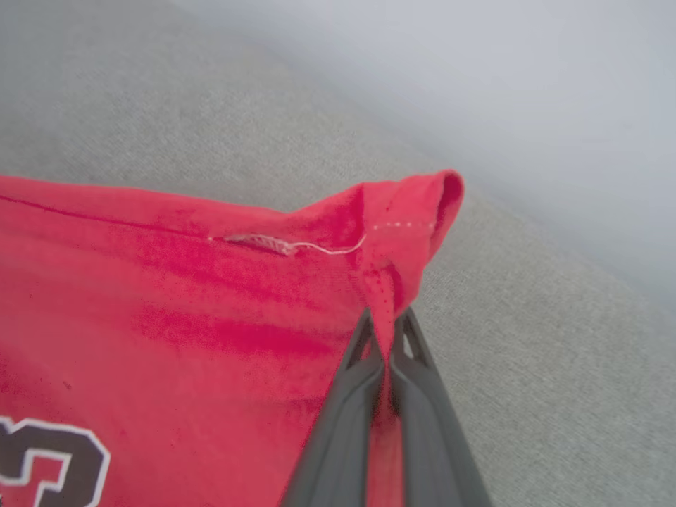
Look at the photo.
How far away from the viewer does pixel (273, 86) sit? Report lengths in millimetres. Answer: About 318 millimeters.
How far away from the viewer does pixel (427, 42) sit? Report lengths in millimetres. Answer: About 302 millimeters.
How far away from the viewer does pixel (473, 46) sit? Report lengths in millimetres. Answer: About 279 millimeters.
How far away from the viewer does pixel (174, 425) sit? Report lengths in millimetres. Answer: About 196 millimeters.
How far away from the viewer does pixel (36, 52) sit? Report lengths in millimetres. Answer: About 355 millimeters.
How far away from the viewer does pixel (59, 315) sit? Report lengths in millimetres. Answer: About 214 millimeters.
